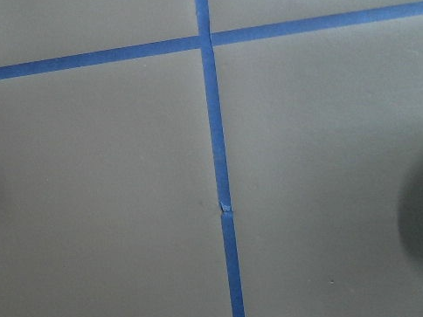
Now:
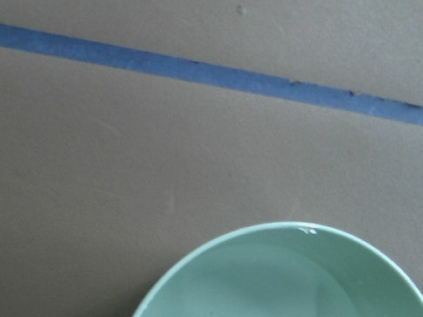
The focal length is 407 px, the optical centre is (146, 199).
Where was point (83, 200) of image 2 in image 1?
[407, 97]
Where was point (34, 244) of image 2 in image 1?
[386, 127]
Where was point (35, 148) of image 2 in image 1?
[374, 77]
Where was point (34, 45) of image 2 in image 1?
[359, 20]
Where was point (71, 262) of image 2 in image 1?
[408, 132]
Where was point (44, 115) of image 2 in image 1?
[374, 57]
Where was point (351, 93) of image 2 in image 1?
out of view
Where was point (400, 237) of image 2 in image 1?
out of view
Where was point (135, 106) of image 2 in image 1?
out of view
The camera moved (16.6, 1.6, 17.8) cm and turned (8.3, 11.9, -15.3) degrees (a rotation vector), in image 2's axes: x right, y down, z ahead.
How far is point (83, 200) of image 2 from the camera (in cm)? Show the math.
Same point in image 1: (407, 97)
Lens distortion: small
With the camera's turn undone = (407, 97) rotated by (-8.3, -11.9, 15.3) degrees = (306, 218)
Parallax in x = 306 − 83 = 223 px
Pixels from centre = 306 − 146 = 160 px
Depth = (focal length × move right − pixels from centre × move ahead) / parallax = (407 × 16.6 − 160 × 17.8) / 223 = (6756.2 − 2848) / 223 = 3908.2 / 223 = 17.5 cm
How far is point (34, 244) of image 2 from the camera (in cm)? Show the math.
Same point in image 1: (386, 127)
Lens distortion: small
With the camera's turn undone = (386, 127) rotated by (-8.3, -11.9, 15.3) degrees = (285, 239)
Parallax in x = 285 − 34 = 251 px
Pixels from centre = 285 − 146 = 139 px
Depth = (focal length × move right − pixels from centre × move ahead) / parallax = (407 × 16.6 − 139 × 17.8) / 251 = (6756.2 − 2474.2) / 251 = 4282 / 251 = 17.1 cm
